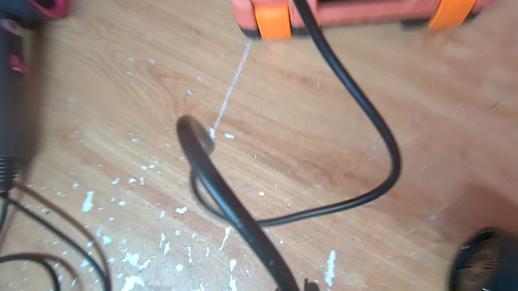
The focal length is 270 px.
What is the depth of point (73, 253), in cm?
26.7
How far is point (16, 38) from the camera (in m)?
0.307
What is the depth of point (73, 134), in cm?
30.4
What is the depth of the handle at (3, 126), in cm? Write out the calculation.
Physical span ≈ 18.7 cm
Edges: (3, 189), (5, 12)
Apparent span = √((5 - 3)² + (189 - 12)²) = 177 px
Depth = focal length · physical span / apparent span = 270 · 18.7 / 177 = 28.5 cm
